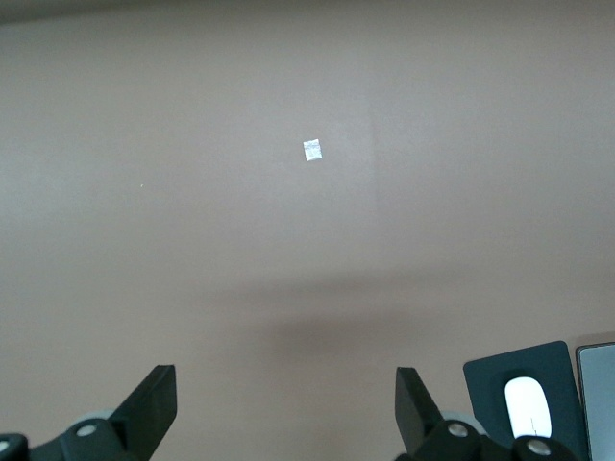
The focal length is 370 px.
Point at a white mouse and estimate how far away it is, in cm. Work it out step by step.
Position in the image: (526, 400)
Edges: (508, 412), (546, 404)
Apparent span = sqrt((546 - 508)**2 + (412 - 404)**2) = 39 px
Actual span ~ 5.8 cm
Distance from the camera = focal length * actual span / apparent span = 370 * 5.8 / 39 = 55.0 cm
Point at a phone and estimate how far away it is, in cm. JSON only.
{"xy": [594, 359], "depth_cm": 56.4}
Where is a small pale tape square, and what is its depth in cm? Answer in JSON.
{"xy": [310, 146], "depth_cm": 57.1}
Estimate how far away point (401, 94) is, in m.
0.554
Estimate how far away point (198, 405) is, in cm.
62.0
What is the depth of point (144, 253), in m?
0.602
